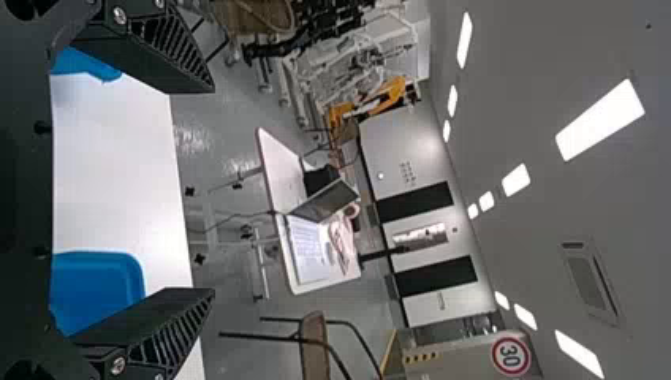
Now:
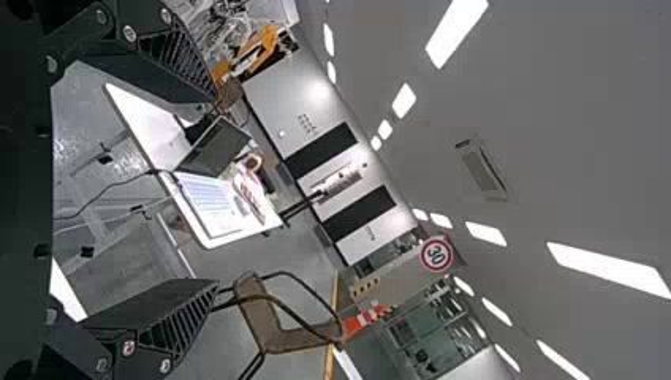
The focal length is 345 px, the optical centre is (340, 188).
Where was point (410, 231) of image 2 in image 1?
[485, 314]
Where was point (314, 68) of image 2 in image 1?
[430, 123]
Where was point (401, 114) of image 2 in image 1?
[509, 192]
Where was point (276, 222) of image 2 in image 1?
[355, 273]
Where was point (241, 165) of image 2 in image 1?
[340, 211]
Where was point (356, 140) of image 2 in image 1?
[453, 202]
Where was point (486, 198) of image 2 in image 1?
[588, 314]
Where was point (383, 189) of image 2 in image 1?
[468, 259]
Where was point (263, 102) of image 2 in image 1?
[373, 143]
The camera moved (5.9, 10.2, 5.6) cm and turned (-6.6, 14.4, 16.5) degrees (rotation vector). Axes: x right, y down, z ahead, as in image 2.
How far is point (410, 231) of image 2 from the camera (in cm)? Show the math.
Match in image 1: (485, 314)
Lens distortion: small
Corrected for the turn = (485, 314) rotated by (6.6, -14.4, -16.5) degrees = (410, 234)
Disparity in y = 234 - 231 = 3 px, too small to triangulate
Depth by eye: about 983.8 cm
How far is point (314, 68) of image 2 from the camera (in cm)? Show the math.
Match in image 1: (430, 123)
Lens distortion: small
Corrected for the turn = (430, 123) rotated by (6.6, -14.4, -16.5) degrees = (316, 72)
Disparity in y = 72 - 68 = 4 px, too small to triangulate
Depth by eye: about 864.0 cm
